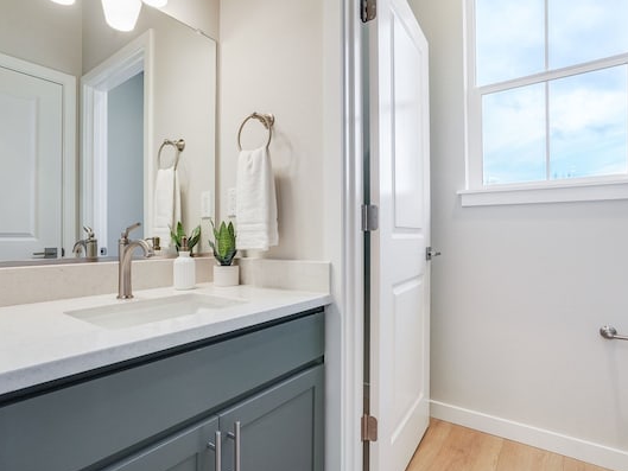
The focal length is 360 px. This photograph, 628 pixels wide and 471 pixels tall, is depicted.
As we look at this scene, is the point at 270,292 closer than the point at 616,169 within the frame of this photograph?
Yes

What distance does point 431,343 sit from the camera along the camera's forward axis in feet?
6.48

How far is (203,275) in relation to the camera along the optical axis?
1445 mm

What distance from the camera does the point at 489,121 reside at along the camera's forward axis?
6.14 feet

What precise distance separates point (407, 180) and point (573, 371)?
3.68ft

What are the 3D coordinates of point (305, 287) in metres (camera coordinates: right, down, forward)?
(-0.03, 0.18, 1.21)

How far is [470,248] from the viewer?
6.10 ft

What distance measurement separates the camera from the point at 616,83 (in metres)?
1.58

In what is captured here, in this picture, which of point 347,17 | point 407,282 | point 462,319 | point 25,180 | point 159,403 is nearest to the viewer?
point 159,403

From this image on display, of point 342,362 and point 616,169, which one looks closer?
point 342,362

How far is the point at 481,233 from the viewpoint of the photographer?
1826 mm

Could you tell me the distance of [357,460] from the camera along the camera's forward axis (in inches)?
47.1

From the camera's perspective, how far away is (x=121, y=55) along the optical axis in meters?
1.23

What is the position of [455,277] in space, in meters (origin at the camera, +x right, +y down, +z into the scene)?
(0.73, 0.22, 1.90)

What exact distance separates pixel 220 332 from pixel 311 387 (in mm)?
444

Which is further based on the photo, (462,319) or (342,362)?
(462,319)

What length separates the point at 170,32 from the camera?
4.50 feet

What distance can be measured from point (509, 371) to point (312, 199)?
132 cm

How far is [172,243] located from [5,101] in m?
0.66

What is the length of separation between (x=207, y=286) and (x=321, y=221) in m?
0.50

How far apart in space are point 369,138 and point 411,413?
1169 millimetres

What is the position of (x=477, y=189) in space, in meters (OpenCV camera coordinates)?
(0.82, -0.23, 1.83)

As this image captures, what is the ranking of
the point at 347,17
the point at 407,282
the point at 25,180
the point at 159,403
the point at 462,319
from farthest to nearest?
1. the point at 462,319
2. the point at 407,282
3. the point at 347,17
4. the point at 25,180
5. the point at 159,403
